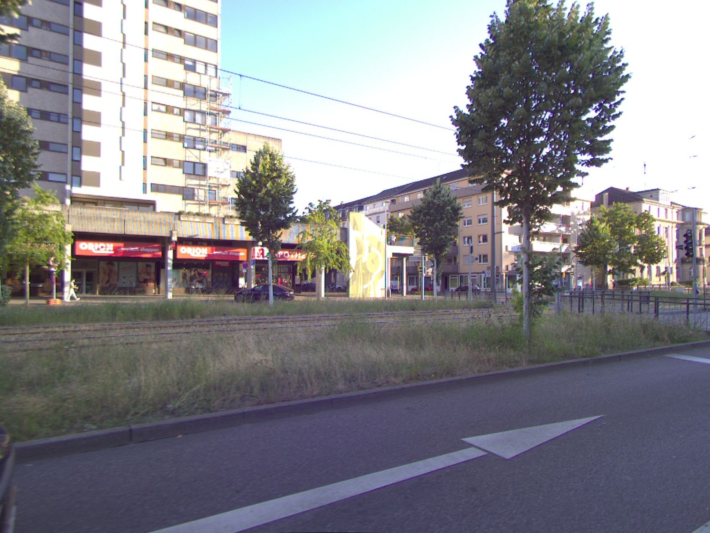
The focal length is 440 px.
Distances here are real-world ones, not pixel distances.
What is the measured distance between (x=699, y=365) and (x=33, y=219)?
30079 millimetres

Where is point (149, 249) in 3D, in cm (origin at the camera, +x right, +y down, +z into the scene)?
(-1649, -133, 3424)

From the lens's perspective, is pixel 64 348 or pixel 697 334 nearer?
pixel 64 348

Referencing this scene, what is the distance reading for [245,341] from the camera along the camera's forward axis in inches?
281

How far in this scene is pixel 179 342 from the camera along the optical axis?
7.43m

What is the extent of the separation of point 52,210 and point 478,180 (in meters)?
25.4

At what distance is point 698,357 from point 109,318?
14880 millimetres

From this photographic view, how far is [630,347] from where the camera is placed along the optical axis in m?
8.44

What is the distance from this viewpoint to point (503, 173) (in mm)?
9381

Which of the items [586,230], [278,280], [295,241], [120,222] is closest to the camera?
[120,222]

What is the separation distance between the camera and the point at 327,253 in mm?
34646

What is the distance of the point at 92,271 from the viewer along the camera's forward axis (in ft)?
130

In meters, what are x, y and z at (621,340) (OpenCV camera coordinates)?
(5.37, 1.43, 9.10)

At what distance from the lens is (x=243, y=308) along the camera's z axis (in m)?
17.1

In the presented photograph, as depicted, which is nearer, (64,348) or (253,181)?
(64,348)

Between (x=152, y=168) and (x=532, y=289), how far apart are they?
44905 millimetres

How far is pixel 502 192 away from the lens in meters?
9.54

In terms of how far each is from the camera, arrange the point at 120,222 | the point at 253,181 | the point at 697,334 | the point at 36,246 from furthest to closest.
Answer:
the point at 120,222
the point at 36,246
the point at 253,181
the point at 697,334

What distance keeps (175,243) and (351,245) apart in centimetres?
1710

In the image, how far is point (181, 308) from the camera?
15184 mm

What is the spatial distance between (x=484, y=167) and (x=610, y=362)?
161 inches

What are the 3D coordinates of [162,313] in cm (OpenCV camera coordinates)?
(-658, 154, 1457)

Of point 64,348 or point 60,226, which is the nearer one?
point 64,348
